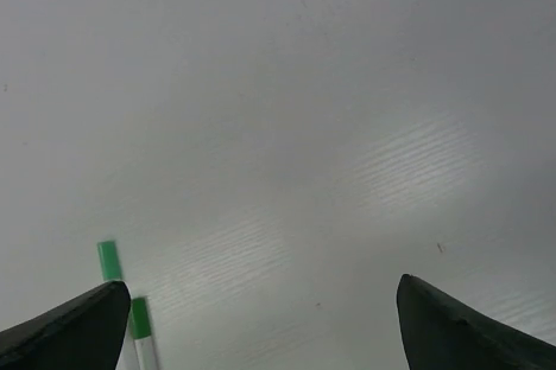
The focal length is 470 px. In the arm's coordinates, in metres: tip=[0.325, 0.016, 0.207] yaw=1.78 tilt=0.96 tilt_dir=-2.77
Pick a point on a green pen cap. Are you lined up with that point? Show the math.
Green pen cap: pixel (141, 323)
Going straight down, the gripper lands at: (332, 273)
Error right in the image ≈ -0.142 m
Error up in the image ≈ -0.035 m
Image right, in the arm's axes = (cos(yaw), sin(yaw)) = (cos(1.78), sin(1.78)) = (-0.208, 0.978)
Image up, in the arm's axes = (-sin(yaw), cos(yaw)) = (-0.978, -0.208)
Move = error right * image right + error up * image up = -0.142 * (-0.208, 0.978) + (-0.035) * (-0.978, -0.208) = (0.064, -0.132) m
New position = tip + move = (0.325, 0.016) + (0.064, -0.132) = (0.389, -0.116) m
Length of the move = sqrt(0.064^2 + (-0.132)^2) = 0.147 m
Lined up (within 0.02 m)? 0.147 >= 0.02, so no
